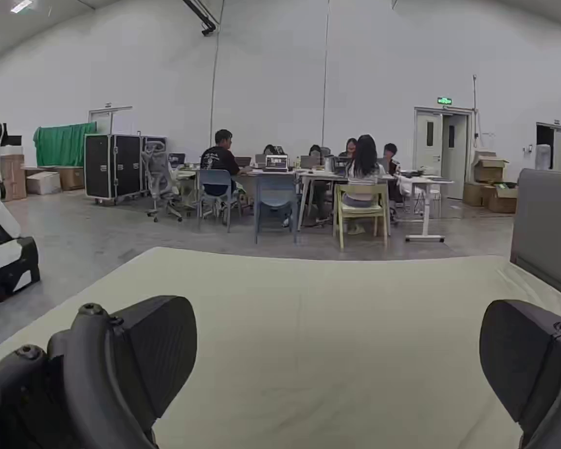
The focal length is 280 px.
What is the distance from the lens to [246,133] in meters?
5.83

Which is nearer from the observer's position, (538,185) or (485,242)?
(538,185)

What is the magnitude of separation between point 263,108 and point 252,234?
11.036ft

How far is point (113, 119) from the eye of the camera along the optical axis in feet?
20.69

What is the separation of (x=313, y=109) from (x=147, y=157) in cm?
352.6

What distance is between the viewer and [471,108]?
487.2 cm

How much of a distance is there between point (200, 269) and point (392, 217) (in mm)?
3690

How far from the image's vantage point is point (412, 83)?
4.97 meters

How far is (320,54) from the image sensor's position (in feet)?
16.81

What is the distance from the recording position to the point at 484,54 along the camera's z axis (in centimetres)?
441.3

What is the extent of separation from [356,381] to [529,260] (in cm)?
108.9

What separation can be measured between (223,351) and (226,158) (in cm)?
296.2

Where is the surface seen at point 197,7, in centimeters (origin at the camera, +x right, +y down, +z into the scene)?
(-202.4, -436.8, 448.7)

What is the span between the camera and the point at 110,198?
4548 millimetres

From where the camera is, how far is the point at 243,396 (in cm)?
59.4

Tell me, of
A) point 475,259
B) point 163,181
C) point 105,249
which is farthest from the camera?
point 163,181

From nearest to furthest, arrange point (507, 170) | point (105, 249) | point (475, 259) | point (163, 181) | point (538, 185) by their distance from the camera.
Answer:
point (538, 185), point (475, 259), point (105, 249), point (163, 181), point (507, 170)

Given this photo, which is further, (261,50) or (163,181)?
(261,50)

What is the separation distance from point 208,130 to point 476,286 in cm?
605.0

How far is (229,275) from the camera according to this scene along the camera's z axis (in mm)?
1260

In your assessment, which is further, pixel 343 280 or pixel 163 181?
pixel 163 181

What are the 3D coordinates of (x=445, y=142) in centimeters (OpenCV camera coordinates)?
(394.8, -188.7, 559.8)

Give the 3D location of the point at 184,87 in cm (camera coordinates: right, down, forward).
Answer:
(-240.7, -306.4, 579.5)
